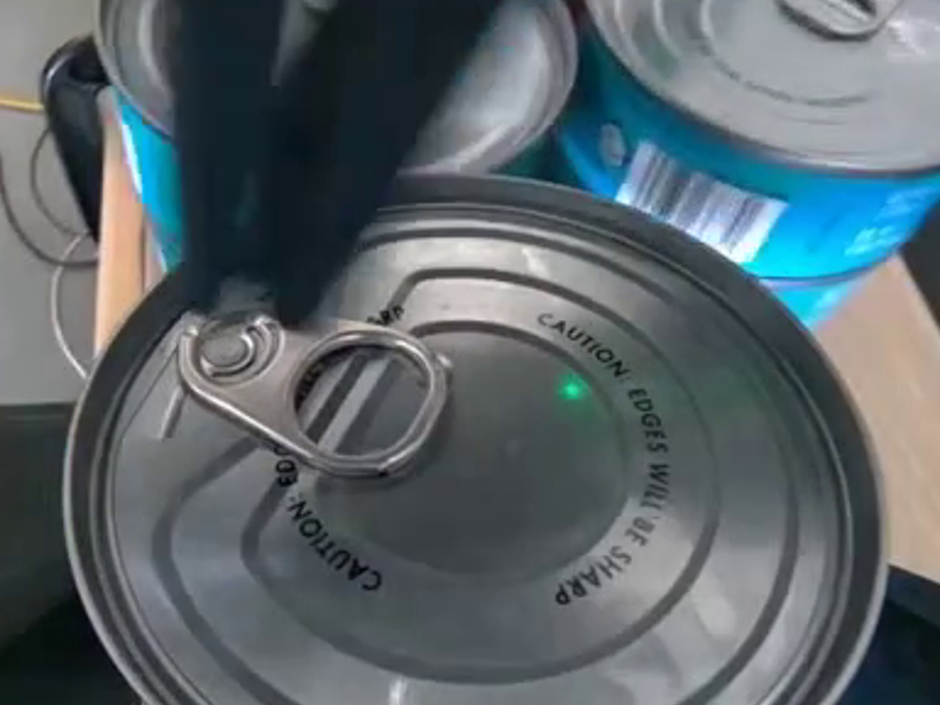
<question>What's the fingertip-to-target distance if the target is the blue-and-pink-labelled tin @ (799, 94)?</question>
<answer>10.2 cm</answer>
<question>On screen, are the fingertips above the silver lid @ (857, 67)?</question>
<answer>no</answer>
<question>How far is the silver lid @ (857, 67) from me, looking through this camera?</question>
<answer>14.3 cm</answer>
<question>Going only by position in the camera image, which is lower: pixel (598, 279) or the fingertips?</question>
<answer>the fingertips</answer>
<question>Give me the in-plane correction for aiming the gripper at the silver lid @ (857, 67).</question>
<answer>right 7.6 cm and up 6.6 cm</answer>
